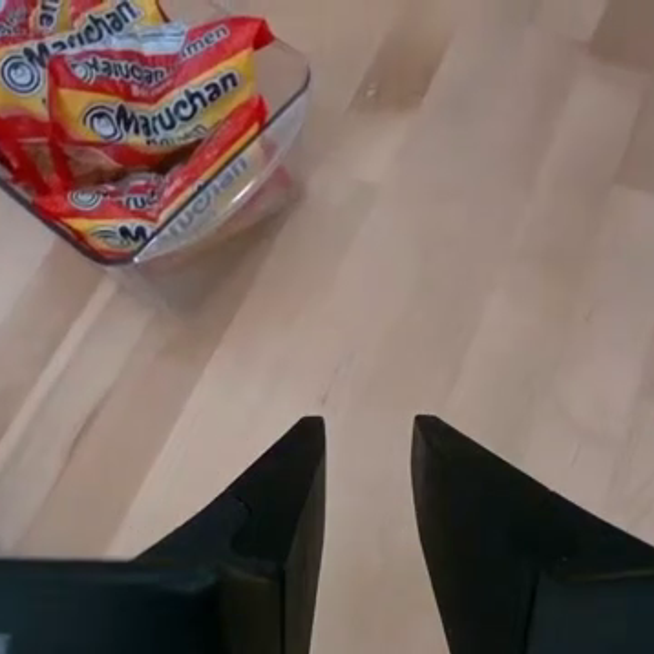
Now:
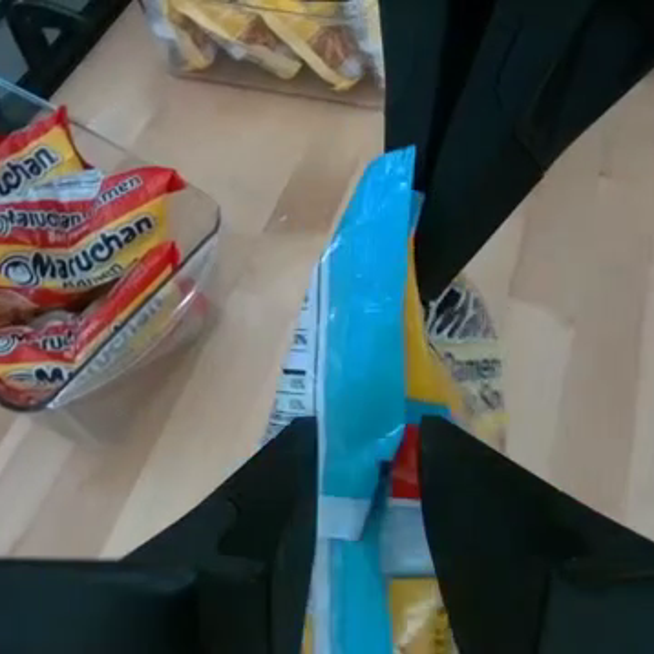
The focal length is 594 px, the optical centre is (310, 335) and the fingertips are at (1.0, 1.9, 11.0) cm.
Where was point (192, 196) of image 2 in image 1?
[280, 52]
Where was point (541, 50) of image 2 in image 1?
out of view
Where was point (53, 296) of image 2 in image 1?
[137, 157]
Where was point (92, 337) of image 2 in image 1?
[175, 195]
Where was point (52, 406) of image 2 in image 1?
[137, 260]
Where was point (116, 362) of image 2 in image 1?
[198, 224]
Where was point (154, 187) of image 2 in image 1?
[241, 39]
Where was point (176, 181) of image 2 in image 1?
[264, 34]
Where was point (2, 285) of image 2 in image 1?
[87, 140]
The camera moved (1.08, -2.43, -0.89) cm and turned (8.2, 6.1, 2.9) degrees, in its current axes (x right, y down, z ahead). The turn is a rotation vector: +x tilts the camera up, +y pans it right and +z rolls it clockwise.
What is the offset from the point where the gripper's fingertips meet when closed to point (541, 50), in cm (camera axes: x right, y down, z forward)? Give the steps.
Same point in image 1: out of view, so can't triangulate
Depth ≈ 10.2 cm
Right of the camera = (x - centre x) × depth / focal length = (541 - 310) × 10.2 / 594 = 4.0 cm
Down from the camera = (y - centre y) × depth / focal length = (50 - 335) × 10.2 / 594 = -4.9 cm
Offset = (right, down, depth) - fingertips = (4.0, -4.9, 10.2) - (1.0, 1.9, 11.0) = (3.0, -6.8, -0.8) cm
Between the fingers? no
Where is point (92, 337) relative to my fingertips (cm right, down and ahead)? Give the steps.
Same point in image 1: (175, 195)
Lens distortion: small
Without the rotation = (175, 195) rotated by (-8.2, -6.1, -2.9) degrees = (105, 288)
Disparity in y = 288 - 337 = -49 px
Pixels from centre = 288 - 335 = -47 px
Depth = (focal length × move down - pixels from centre × move ahead) / disparity = (594 × (-2.43) - (-47) × (-0.89)) / (-49) = (-1443.42 - 41.83) / (-49) = -1485.25 / (-49) = 30.3 cm
Right of the camera = (x - centre x) × depth / focal length = (92 - 310) × 30.3 / 594 = -11.1 cm
Down from the camera = (y - centre y) × depth / focal length = (337 - 335) × 30.3 / 594 = 0.1 cm
Offset = (right, down, depth) - fingertips = (-11.1, 0.1, 30.3) - (1.0, 1.9, 11.0) = (-12.1, -1.8, 19.3) cm
Between the fingers? no
